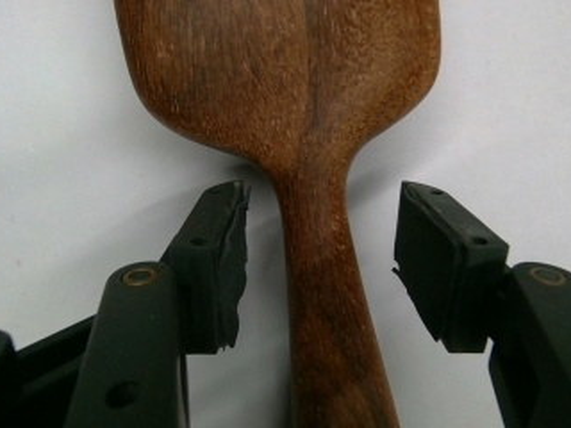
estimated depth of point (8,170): 4.7 inches
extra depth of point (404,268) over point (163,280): 1.0 inches
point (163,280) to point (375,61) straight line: 2.7 inches
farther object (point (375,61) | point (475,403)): Point (475,403)
